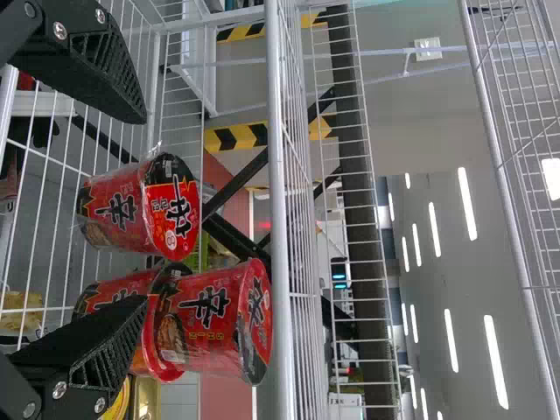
Operator: Estimate how far pixel (382, 28) lies from pixel (223, 61) in the physical scene. Answer in a sentence.
Robot: From pixel (223, 61) to pixel (382, 28) it is 0.85 m.
Operator: please estimate depth for pixel (400, 146)
Answer in a sentence.
Robot: Relative to the camera, pixel (400, 146) sits at a depth of 1.87 m.
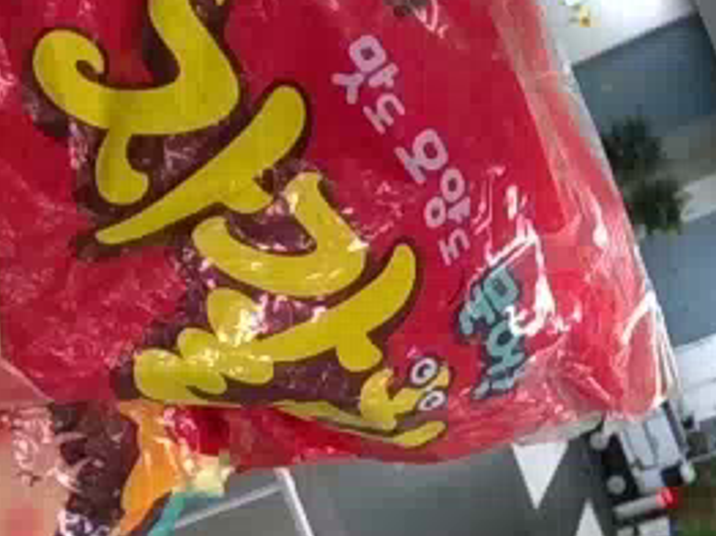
Operator: Estimate how far pixel (531, 102) lies from the snack bag located at (241, 168) in the physical scene. Answer in a sentence.
Robot: From the snack bag located at (241, 168) to pixel (531, 102) it is 0.06 m.
Operator: please estimate depth for pixel (424, 365)
Answer in a sentence.
Robot: Relative to the camera, pixel (424, 365) sits at a depth of 0.20 m.
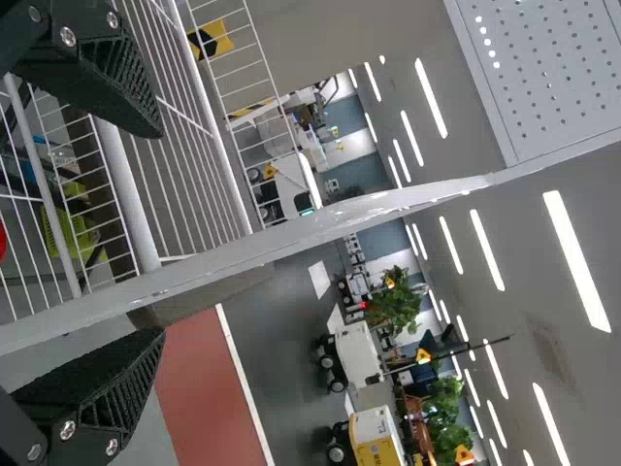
Operator: Estimate how far pixel (263, 339) lies from pixel (581, 401) in the physical scene. Answer in a sentence.
Robot: From pixel (581, 401) to pixel (263, 339) it is 3.75 m.
Operator: please estimate depth for the white bar located at (291, 236)
Answer in a sentence.
Robot: Relative to the camera, the white bar located at (291, 236) sits at a depth of 0.24 m.
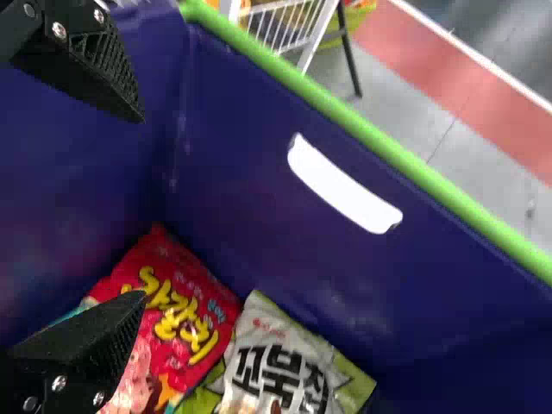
Operator: Estimate how far the red bag located at (185, 303) lies from pixel (347, 199) in the physical scene. Answer in a sentence.
Robot: From pixel (347, 199) to the red bag located at (185, 303) it is 0.22 m.
Operator: please estimate depth for the red bag located at (185, 303)
Answer in a sentence.
Robot: Relative to the camera, the red bag located at (185, 303) sits at a depth of 0.38 m.
